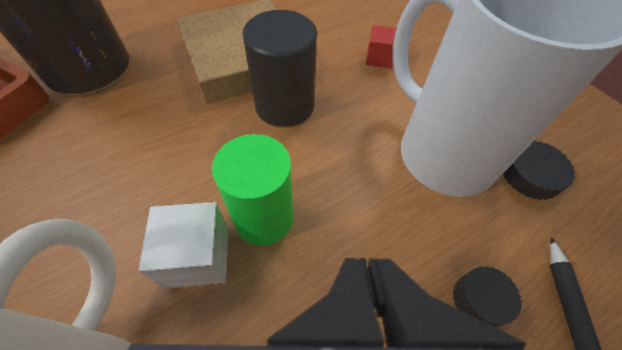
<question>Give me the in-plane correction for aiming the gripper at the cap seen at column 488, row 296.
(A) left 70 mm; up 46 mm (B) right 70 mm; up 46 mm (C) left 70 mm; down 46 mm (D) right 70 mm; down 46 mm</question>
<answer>(D) right 70 mm; down 46 mm</answer>
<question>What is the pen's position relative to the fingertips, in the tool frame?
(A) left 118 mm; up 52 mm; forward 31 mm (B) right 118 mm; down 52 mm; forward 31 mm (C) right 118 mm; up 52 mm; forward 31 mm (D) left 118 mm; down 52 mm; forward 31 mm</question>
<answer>(B) right 118 mm; down 52 mm; forward 31 mm</answer>
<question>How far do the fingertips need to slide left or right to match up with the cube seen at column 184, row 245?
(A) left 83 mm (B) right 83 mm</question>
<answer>(A) left 83 mm</answer>
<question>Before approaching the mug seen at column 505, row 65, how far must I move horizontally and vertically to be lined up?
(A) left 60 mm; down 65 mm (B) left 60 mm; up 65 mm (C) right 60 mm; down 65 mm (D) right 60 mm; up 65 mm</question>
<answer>(D) right 60 mm; up 65 mm</answer>
